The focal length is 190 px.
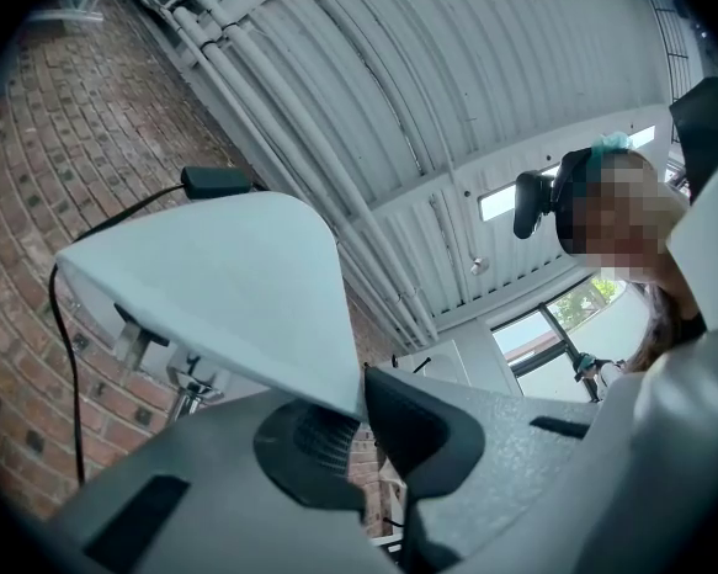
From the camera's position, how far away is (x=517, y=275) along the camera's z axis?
2100 mm

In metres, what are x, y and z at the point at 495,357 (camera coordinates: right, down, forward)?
(1.636, 0.871, 1.886)

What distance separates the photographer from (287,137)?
0.811 meters

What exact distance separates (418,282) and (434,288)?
10.59 inches

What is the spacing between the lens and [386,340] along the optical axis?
1.848 m

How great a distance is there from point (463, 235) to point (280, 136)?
5.827ft

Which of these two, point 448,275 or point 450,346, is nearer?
point 450,346

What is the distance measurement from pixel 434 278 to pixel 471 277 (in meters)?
0.500

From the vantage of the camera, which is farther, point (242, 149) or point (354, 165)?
point (354, 165)

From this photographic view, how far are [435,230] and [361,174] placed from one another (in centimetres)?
87.6

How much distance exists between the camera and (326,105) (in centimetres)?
95.3

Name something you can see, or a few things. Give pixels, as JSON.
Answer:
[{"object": "white cone-shaped lampshade", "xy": [222, 283]}]

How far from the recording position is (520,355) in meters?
2.003

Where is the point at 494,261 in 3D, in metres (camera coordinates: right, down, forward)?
(1.628, -0.288, 1.937)

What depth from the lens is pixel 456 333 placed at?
2.350 m

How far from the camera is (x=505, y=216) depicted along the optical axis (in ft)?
5.073

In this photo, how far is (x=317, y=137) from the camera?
0.815 meters

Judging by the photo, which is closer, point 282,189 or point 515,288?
point 282,189
